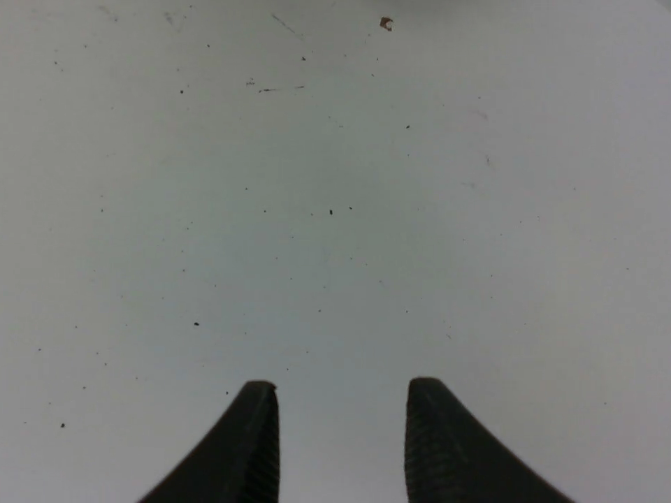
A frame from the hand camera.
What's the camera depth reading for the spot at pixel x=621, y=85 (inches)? 16.7 inches.
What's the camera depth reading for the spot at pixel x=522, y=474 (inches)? 3.2 inches.
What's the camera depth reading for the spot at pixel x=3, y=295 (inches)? 9.7 inches.
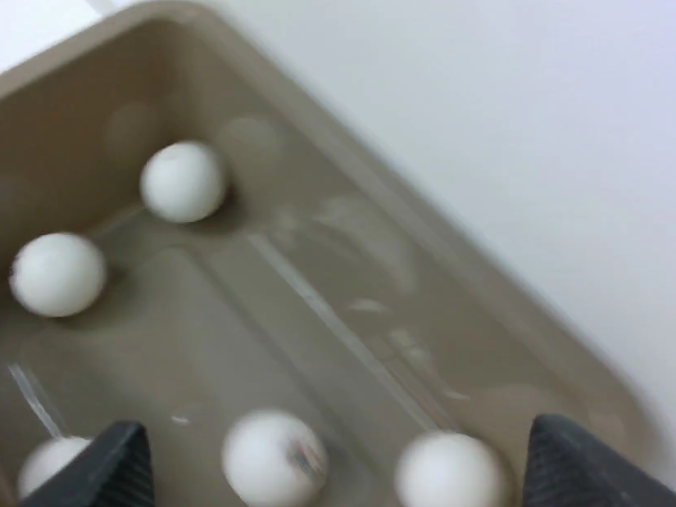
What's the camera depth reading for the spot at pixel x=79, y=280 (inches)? 13.7 inches.
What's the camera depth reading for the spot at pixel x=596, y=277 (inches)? 9.3 inches.
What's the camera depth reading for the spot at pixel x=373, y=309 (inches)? 13.0 inches.
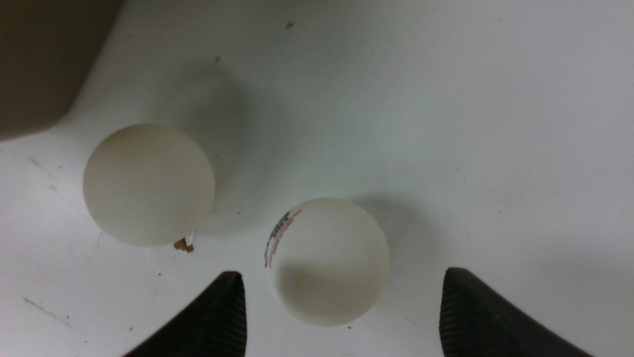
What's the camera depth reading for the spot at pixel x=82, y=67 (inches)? 6.4 inches.
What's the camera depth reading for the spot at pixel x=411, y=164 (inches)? 6.3 inches.
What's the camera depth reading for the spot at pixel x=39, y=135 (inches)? 6.8 inches.
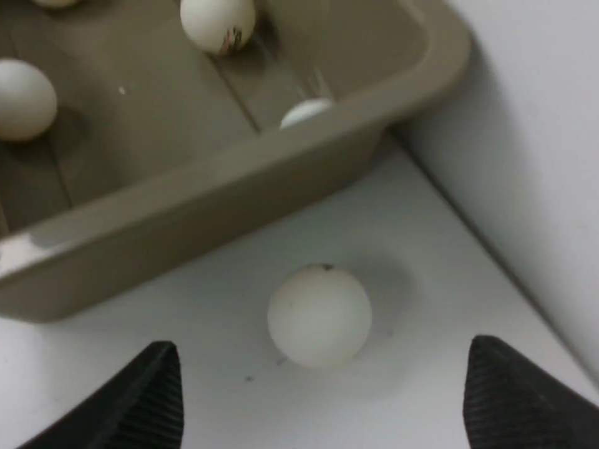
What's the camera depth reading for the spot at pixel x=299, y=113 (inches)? 10.0 inches.
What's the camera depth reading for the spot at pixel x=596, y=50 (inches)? 6.3 inches.
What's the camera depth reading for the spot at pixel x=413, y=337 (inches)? 9.1 inches.
